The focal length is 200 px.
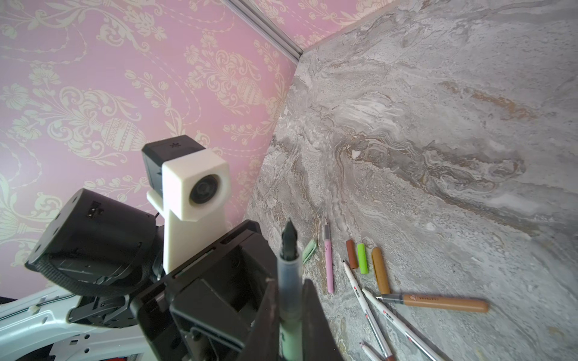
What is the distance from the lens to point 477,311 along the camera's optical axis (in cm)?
21.0

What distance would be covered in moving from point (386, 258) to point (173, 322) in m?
0.277

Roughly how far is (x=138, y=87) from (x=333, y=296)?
67.6 centimetres

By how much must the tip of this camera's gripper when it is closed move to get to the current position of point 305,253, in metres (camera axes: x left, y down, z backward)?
(-0.033, 0.096, -0.323)

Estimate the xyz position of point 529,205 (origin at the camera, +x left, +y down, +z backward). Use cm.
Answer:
(-24.5, 2.7, -20.6)

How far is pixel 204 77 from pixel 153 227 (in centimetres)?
57.6

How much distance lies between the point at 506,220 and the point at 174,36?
78.5cm

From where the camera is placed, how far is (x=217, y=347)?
4.94 inches

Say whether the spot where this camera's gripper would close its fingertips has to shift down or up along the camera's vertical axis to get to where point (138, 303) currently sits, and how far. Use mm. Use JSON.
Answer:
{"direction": "down", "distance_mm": 22}

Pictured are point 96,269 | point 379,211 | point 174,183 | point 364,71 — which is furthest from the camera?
point 364,71

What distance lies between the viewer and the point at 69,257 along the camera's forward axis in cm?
14.4

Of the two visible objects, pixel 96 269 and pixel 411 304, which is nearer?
pixel 96 269

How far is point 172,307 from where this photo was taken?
0.117 m

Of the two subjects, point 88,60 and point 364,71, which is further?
point 88,60

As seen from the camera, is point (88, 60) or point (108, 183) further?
point (108, 183)

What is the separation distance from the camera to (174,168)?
0.354 feet

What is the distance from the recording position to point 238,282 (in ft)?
0.524

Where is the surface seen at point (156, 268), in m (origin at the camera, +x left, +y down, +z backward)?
(0.119, 0.077, -0.182)

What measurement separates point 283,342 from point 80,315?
24.8 centimetres

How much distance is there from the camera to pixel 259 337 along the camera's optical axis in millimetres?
64

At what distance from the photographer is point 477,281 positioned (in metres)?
0.220

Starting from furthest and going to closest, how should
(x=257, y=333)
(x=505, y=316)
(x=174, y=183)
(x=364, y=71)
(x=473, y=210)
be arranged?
(x=364, y=71)
(x=473, y=210)
(x=505, y=316)
(x=174, y=183)
(x=257, y=333)

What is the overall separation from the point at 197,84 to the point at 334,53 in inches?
16.48

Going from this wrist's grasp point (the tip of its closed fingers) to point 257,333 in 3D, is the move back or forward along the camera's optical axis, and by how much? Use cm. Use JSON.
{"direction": "back", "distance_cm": 3.0}

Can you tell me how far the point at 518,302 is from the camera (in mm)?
194

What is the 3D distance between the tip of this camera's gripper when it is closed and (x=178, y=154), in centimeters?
9.2

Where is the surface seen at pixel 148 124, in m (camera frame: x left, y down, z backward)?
(0.402, -0.139, -0.580)
